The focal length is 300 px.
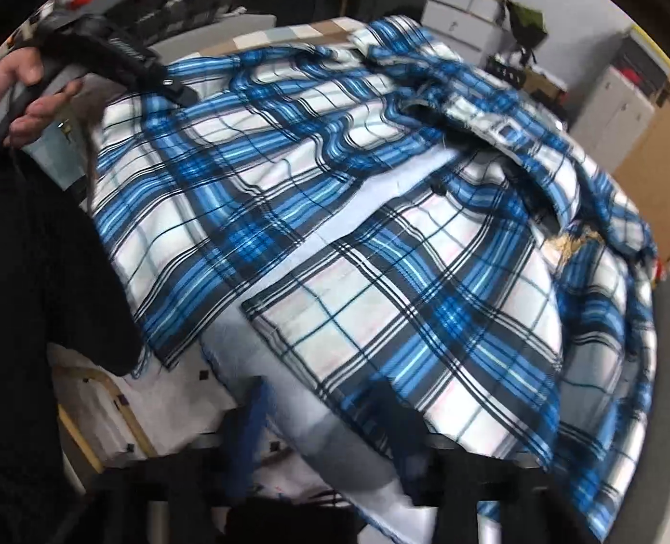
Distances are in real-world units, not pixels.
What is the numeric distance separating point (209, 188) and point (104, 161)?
0.339 feet

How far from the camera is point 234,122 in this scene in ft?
0.700

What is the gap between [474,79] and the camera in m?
0.287

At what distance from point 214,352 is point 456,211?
7.10 inches

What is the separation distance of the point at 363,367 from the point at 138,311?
125 millimetres

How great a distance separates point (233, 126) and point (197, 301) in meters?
0.151

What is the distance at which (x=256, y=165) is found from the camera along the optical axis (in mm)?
192

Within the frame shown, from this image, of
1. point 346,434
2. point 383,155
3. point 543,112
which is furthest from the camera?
point 543,112

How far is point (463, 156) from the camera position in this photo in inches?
9.10

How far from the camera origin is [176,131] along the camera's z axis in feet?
0.647

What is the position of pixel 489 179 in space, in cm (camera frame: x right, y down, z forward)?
(12.4, -7.8, 21.0)

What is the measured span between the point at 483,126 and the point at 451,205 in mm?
112

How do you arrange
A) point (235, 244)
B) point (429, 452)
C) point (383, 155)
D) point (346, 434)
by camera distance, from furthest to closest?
point (383, 155), point (235, 244), point (346, 434), point (429, 452)

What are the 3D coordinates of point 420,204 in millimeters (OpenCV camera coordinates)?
(58, -47, 196)

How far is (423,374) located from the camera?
137 mm

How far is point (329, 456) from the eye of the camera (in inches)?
4.42

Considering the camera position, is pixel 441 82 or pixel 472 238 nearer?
pixel 472 238

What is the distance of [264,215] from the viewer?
172mm

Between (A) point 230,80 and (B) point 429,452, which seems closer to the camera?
(B) point 429,452

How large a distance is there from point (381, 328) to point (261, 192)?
0.361 feet

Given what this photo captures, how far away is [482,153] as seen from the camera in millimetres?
232

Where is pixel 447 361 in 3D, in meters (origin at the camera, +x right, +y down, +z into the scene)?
(0.059, 0.045, 0.142)

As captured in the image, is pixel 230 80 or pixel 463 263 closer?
pixel 463 263
